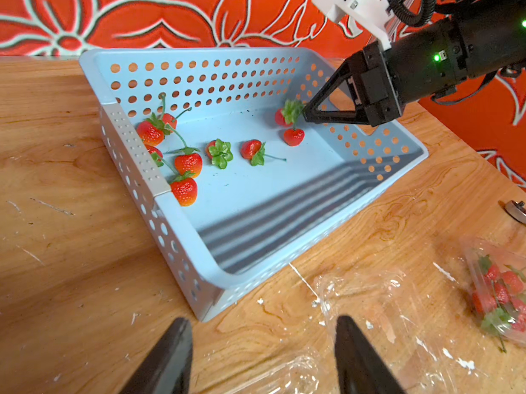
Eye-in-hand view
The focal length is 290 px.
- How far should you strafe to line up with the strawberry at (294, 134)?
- For the strawberry at (294, 134): 4.2 centimetres right.
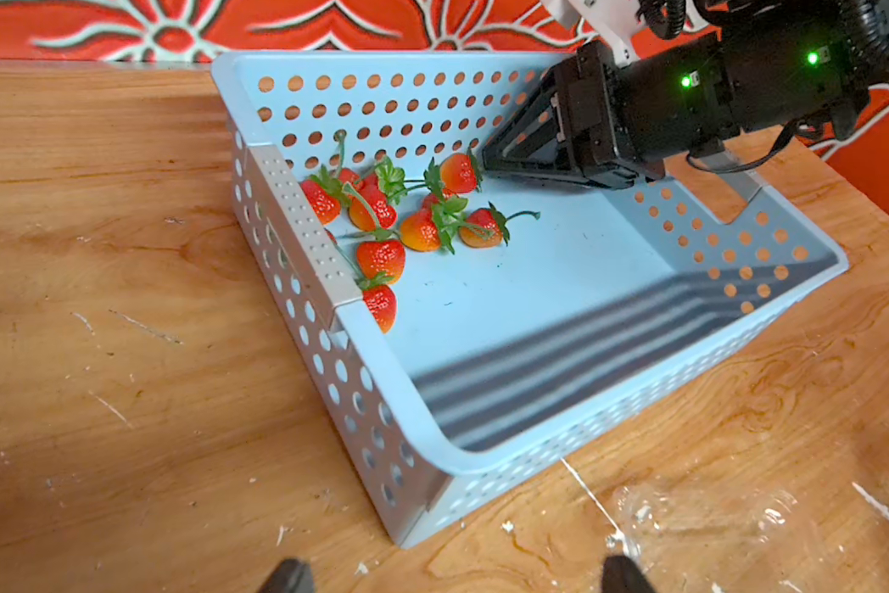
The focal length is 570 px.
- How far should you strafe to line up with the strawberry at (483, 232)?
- For the strawberry at (483, 232): 1.9 centimetres right.
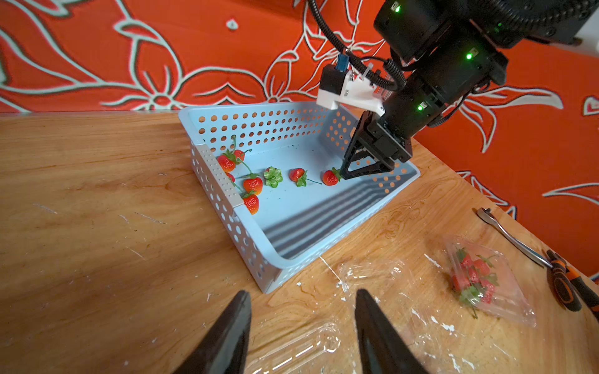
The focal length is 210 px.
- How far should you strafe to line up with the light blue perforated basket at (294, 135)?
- For the light blue perforated basket at (294, 135): 1.6 centimetres left.
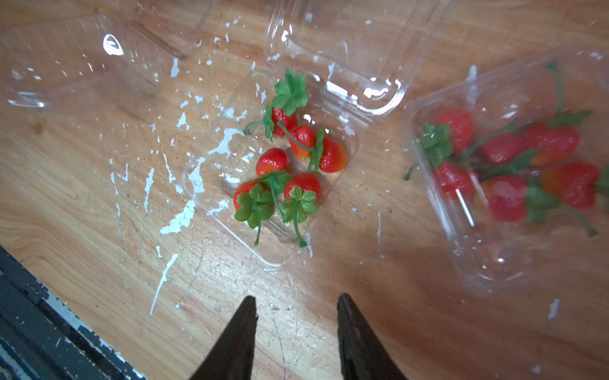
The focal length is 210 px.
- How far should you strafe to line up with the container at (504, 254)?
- For the container at (504, 254): 13.2 centimetres right.
